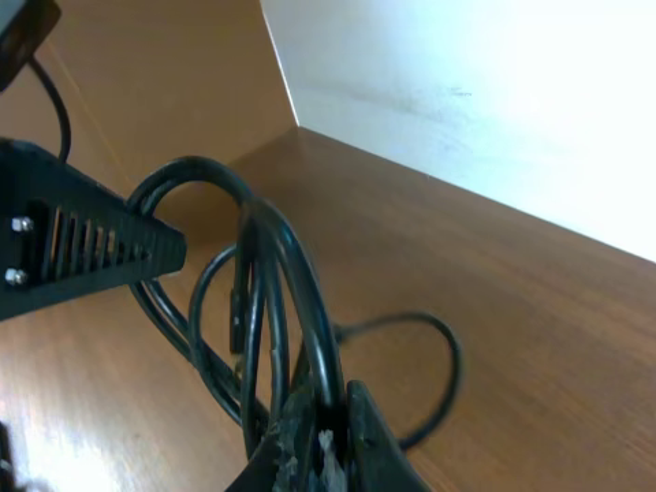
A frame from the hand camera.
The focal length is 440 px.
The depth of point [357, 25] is 0.752 m.
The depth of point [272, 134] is 1.091 m.
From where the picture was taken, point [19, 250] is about 0.166 m away.
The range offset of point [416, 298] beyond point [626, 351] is 0.127 m.
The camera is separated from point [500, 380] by 0.476 m.
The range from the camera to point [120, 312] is 0.715 m.
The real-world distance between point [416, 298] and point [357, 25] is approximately 0.480 m.
